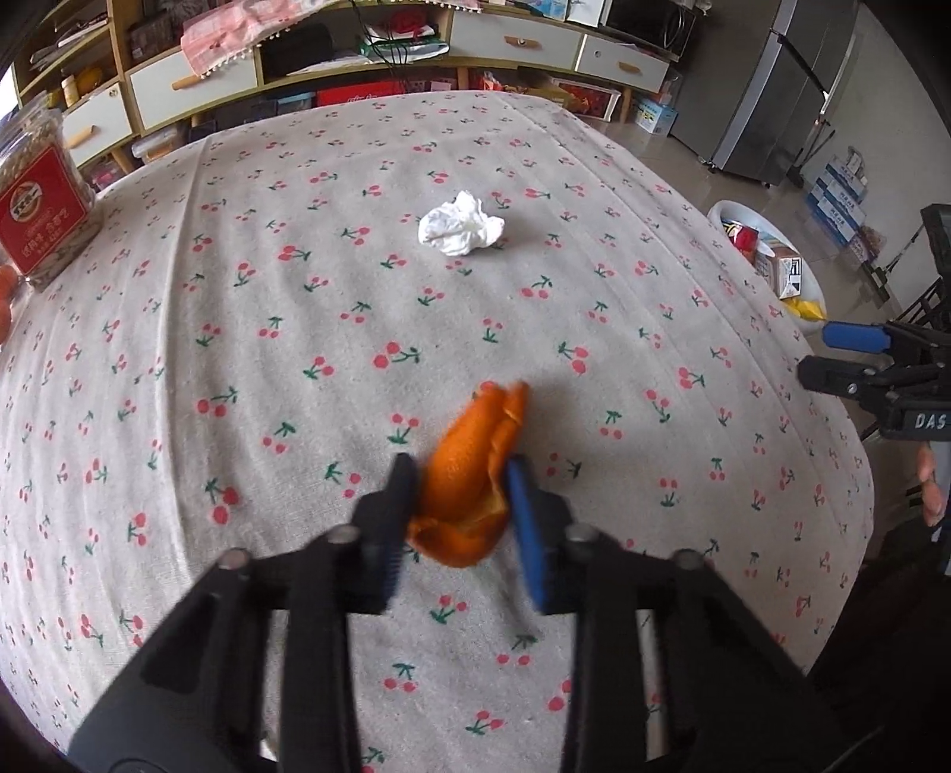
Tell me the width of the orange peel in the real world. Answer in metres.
Approx. 0.024 m
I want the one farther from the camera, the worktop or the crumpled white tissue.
The crumpled white tissue
